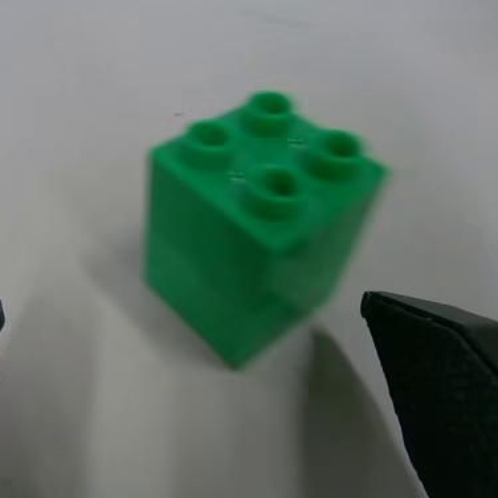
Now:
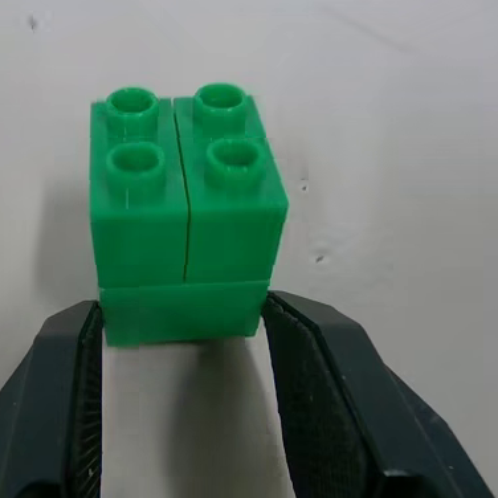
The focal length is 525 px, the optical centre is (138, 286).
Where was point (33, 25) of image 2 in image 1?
out of view
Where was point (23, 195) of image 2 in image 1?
[14, 176]
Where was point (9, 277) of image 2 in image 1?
[27, 236]
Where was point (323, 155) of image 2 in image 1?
hidden
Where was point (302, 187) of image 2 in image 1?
hidden
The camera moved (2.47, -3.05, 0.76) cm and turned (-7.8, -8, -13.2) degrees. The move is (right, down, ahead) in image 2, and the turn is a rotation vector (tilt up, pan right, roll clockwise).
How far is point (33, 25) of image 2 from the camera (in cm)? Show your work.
Match in image 1: out of view, so can't triangulate
Estimated depth ~ 16.9 cm
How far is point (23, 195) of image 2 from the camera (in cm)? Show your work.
Match in image 1: (14, 176)
Lens distortion: small
Without the rotation = (14, 176) rotated by (7.8, 8, 13.2) degrees = (122, 84)
Parallax in y = 84 - 195 = -111 px
Pixels from centre = 84 - 286 = -202 px
Depth = (focal length * move down - pixels from centre * move ahead) / parallax = (525 * (-3.05) - (-202) * 0.76) / (-111) = (-1601.25 - (-153.52)) / (-111) = -1447.73 / (-111) = 13.0 cm
